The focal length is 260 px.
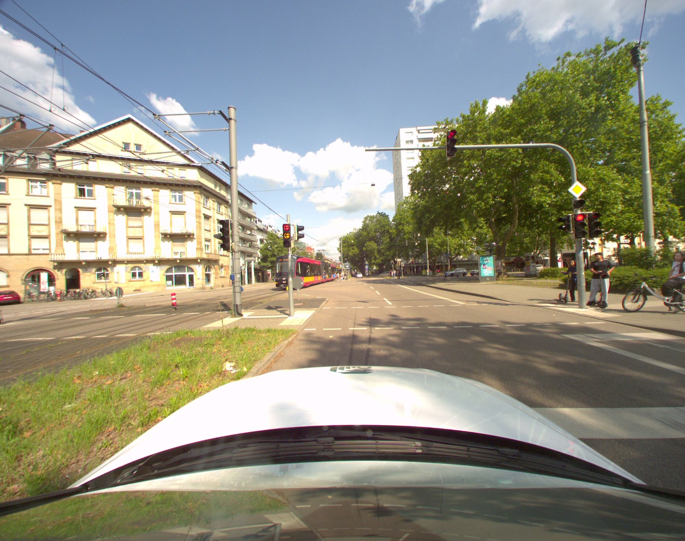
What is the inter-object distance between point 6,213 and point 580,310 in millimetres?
53657

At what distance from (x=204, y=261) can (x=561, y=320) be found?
139 feet

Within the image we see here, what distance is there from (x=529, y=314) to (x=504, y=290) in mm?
7555

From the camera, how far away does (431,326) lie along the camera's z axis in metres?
6.71

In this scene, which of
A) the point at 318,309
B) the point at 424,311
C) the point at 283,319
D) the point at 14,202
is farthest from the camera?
the point at 14,202

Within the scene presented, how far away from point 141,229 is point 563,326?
45.1 meters

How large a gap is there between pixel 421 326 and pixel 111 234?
143 ft

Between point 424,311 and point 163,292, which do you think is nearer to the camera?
point 424,311

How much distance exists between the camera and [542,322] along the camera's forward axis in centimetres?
696

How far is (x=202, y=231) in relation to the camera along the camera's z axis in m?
39.0

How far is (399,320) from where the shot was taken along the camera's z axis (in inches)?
304

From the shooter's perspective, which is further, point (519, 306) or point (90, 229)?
point (90, 229)

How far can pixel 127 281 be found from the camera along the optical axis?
34.6 metres

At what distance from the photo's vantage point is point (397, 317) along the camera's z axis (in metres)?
8.20

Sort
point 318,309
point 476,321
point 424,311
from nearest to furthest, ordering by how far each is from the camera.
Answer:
1. point 476,321
2. point 424,311
3. point 318,309

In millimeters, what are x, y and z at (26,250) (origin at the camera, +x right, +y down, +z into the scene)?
(-38796, -2191, 31029)

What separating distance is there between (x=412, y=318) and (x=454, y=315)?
4.73ft

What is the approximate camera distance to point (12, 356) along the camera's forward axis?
5.39m

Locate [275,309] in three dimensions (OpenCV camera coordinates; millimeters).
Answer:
(-2949, 1663, 10499)

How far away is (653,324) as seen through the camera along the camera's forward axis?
606cm

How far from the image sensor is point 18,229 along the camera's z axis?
30781 millimetres

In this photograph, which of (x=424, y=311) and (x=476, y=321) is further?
(x=424, y=311)

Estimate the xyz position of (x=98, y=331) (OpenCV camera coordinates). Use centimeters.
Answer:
(-745, 185, 766)
